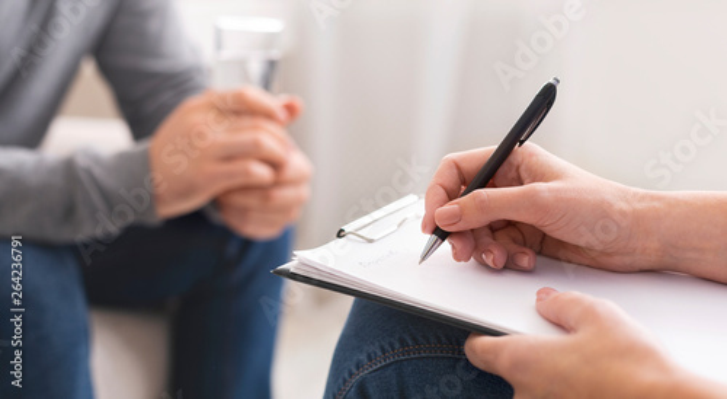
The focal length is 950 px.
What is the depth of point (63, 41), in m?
0.92
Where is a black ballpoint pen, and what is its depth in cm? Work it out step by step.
Position in the image: (503, 152)
Endpoints: (419, 262), (559, 79)
Apparent size = √((559 - 419)² + (262 - 79)²) = 230 px
Real size ≈ 13.9 cm
Distance from the camera = focal length · real size / apparent size = 950 · 13.9 / 230 = 57.4 cm
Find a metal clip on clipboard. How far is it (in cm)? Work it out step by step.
Position in the image: (380, 217)
Endpoints: (339, 238), (418, 201)
Apparent size = √((418 - 339)² + (238 - 201)²) = 87 px
Real size ≈ 5.6 cm
Distance from the camera = focal length · real size / apparent size = 950 · 5.6 / 87 = 61.1 cm
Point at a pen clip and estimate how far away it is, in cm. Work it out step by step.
Position in the image: (535, 123)
Endpoints: (518, 146), (554, 98)
Apparent size = √((554 - 518)² + (146 - 98)²) = 60 px
Real size ≈ 3.7 cm
Distance from the camera = focal length · real size / apparent size = 950 · 3.7 / 60 = 58.6 cm
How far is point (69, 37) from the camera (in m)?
0.92
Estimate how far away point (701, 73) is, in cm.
90.0
